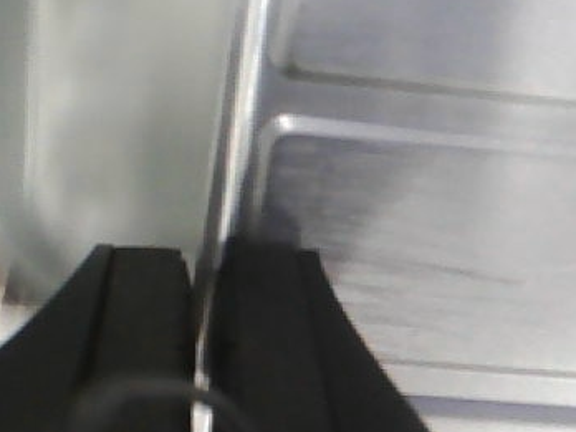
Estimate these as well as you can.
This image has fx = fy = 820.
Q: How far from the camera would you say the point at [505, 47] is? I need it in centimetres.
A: approx. 12.3 centimetres
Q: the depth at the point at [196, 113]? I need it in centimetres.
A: approx. 13.0 centimetres
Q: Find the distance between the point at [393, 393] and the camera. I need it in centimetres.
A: approx. 8.7 centimetres
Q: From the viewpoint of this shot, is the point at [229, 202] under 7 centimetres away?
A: no
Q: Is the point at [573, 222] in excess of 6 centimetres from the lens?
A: yes
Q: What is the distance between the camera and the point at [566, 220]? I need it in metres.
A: approx. 0.135 metres
